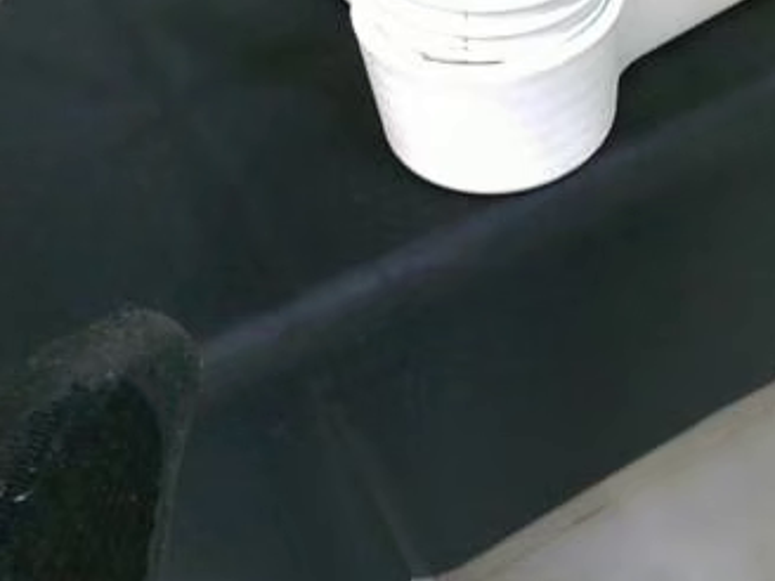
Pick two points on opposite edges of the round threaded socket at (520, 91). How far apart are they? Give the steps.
Actual size ≈ 5.7 cm
Opposite edges: (377, 102), (615, 85)
Size in pixels = √((615 - 377)² + (102 - 85)²) = 239 px
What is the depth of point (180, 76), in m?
0.287
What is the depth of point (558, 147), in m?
0.229
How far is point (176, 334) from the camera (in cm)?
9.7
